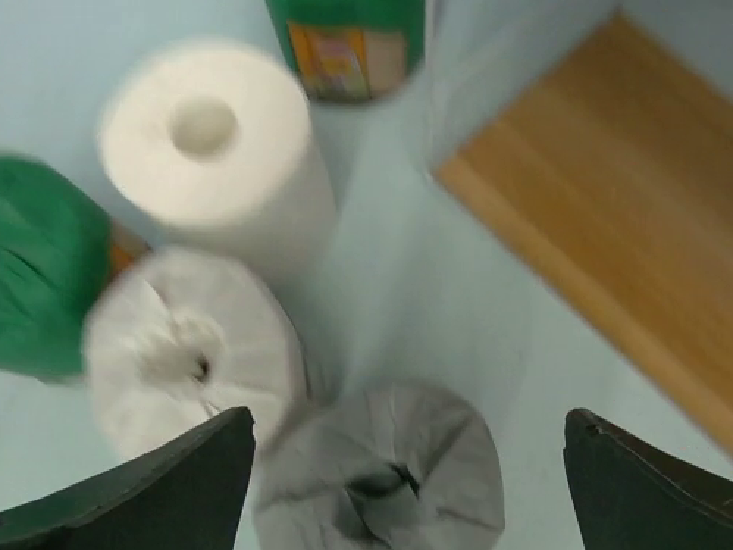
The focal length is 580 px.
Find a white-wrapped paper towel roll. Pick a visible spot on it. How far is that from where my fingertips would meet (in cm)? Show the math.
Where the fingertips would meet: at (406, 422), depth ≈ 14.9 cm
White-wrapped paper towel roll: at (209, 146), depth ≈ 31.5 cm
Forward = object depth - fingertip depth = 31.5 - 14.9 = 16.6 cm
Right of the fingertips ≈ -11.0 cm
Down from the fingertips ≈ -13.3 cm
Straight-line distance = √(forward² + right² + down²) = √(16.6² + (-11.0)² + (-13.3)²) = 23.9 cm
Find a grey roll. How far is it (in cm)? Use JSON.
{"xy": [379, 506], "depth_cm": 25.9}
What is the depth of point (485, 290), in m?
0.38
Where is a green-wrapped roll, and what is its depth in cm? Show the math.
Pixel: (19, 236)
Edges: (22, 159), (22, 371)
Apparent span = 371 - 159 = 212 px
True span ≈ 10.5 cm
Distance from the camera = focal length · true span / apparent span = 580 · 10.5 / 212 = 28.7 cm
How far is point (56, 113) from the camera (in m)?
0.42
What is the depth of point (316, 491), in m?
0.25
